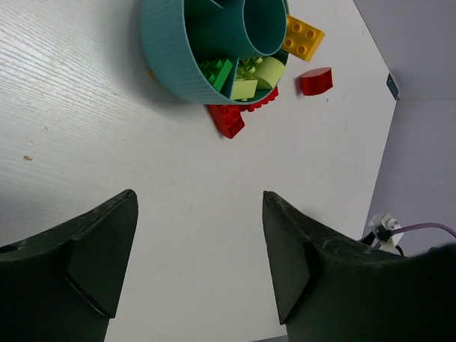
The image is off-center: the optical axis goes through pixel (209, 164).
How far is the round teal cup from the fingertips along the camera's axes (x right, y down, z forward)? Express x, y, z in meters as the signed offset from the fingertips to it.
-0.028, -0.114, 0.108
